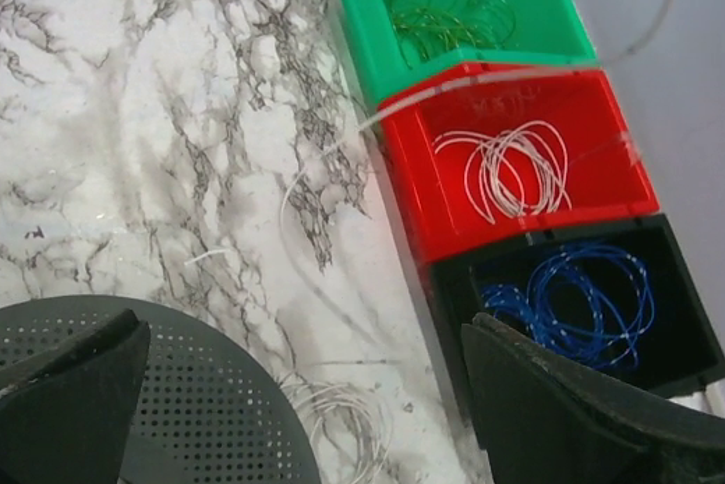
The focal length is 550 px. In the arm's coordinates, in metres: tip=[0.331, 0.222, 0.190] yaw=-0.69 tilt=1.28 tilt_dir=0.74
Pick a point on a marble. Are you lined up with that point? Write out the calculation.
Marble: pixel (106, 92)
Spot straight below the gripper: (209, 387)
Error right in the image ~ -0.063 m
Error up in the image ~ 0.188 m
Image right, in the arm's axes = (cos(yaw), sin(yaw)) = (cos(-0.69), sin(-0.69)) = (0.771, -0.637)
Image up, in the arm's axes = (-sin(yaw), cos(yaw)) = (0.637, 0.771)
Move = error right * image right + error up * image up = -0.063 * (0.771, -0.637) + 0.188 * (0.637, 0.771) = (0.071, 0.185) m
Goal = tip + move = (0.331, 0.222) + (0.071, 0.185) = (0.402, 0.407) m
Distance to move = sqrt(0.071**2 + 0.185**2) = 0.198 m
Lined up (within 0.02 m)? 0.198 >= 0.02, so no
